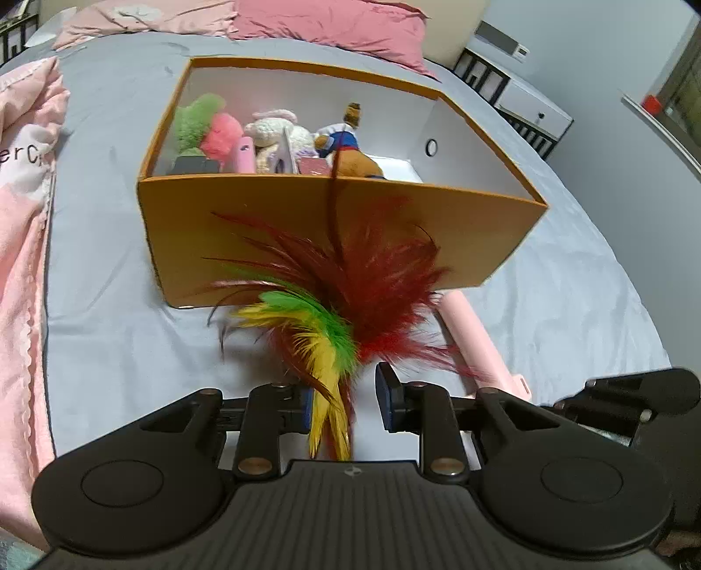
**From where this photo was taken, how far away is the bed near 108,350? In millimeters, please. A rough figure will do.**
About 180 millimeters.

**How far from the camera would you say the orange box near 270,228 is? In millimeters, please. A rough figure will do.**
About 174 millimeters.

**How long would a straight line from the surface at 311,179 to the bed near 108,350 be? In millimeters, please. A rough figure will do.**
About 180 millimeters.

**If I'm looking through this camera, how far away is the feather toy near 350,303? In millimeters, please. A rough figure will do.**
About 169 millimeters.

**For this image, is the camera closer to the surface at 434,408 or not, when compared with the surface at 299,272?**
Yes.

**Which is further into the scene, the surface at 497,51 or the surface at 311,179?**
The surface at 497,51.

